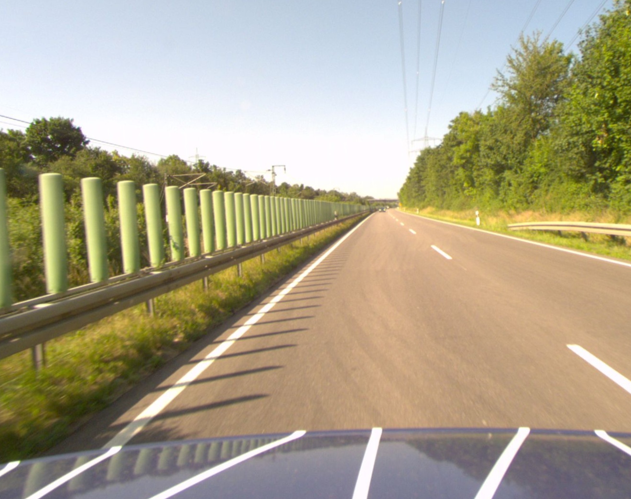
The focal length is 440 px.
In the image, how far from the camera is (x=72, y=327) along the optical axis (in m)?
4.56

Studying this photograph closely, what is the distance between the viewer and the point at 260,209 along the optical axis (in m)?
12.5

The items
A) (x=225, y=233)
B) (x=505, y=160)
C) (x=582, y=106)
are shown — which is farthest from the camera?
(x=505, y=160)

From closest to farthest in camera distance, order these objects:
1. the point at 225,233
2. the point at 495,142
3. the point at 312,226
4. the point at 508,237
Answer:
the point at 225,233 < the point at 508,237 < the point at 312,226 < the point at 495,142

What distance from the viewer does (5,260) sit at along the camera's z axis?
8.28 m

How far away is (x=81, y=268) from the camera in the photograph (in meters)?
5.45

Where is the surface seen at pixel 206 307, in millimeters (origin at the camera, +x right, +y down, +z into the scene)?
(-1689, 918, 7614)

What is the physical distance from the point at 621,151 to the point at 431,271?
12.0m

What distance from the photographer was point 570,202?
70.0 feet

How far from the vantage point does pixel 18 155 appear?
52746 millimetres

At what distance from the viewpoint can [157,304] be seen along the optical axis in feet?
20.2

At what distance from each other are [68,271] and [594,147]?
59.4 ft

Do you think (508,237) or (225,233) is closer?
(225,233)

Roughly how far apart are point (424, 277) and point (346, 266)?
10.3 feet

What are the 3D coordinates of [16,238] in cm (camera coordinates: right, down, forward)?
(-524, -25, 876)

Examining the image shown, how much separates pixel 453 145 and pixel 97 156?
48516mm

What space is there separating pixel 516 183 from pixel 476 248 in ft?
57.4

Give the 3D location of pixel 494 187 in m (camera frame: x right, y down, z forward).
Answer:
(16.22, -5.50, 36.70)

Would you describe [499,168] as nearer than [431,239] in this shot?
No

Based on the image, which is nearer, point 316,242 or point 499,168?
point 316,242

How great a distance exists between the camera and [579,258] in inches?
450

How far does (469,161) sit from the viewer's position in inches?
1697

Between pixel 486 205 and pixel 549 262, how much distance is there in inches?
1166
